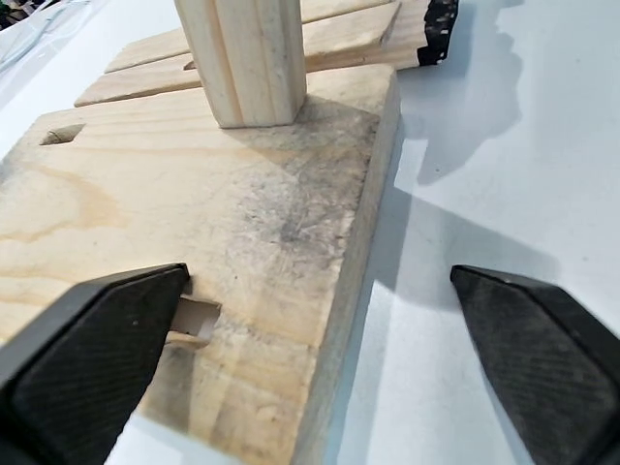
> Please estimate how far the spot at pixel (319, 43) lies from the spot at pixel (294, 316). Give it in cm. No need to be exact. Return JSON.
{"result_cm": 16}
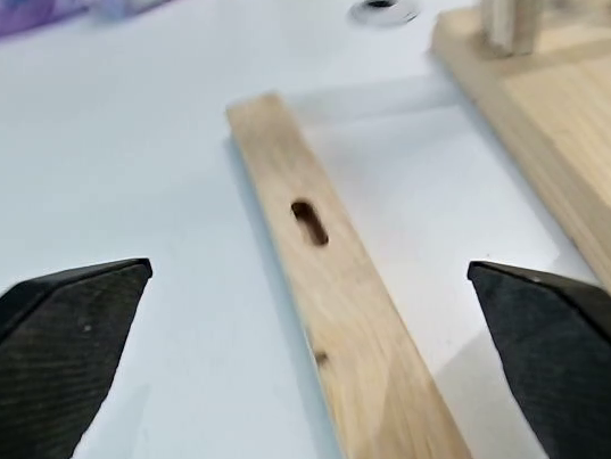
> Please estimate how far the spot at pixel (579, 7) lies from the spot at pixel (238, 122). Give it in cm. No need to be exact. Return JSON.
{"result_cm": 23}
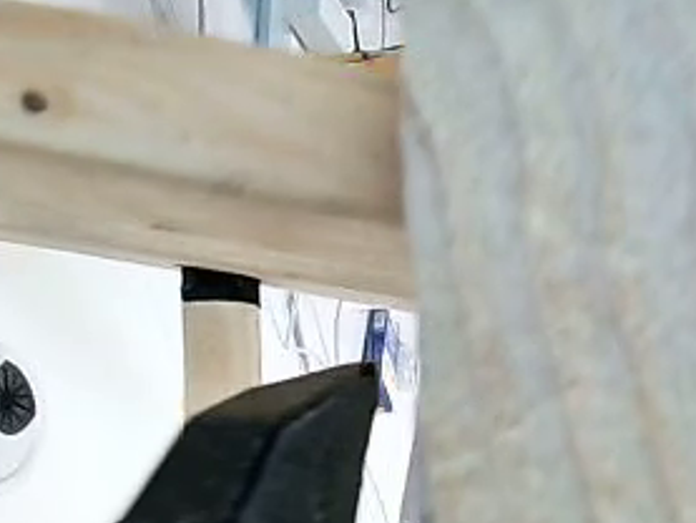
> Please estimate how far the spot at pixel (448, 152) lies from the spot at pixel (129, 89). Give it in cm. No need to be exact. Return JSON.
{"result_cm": 4}
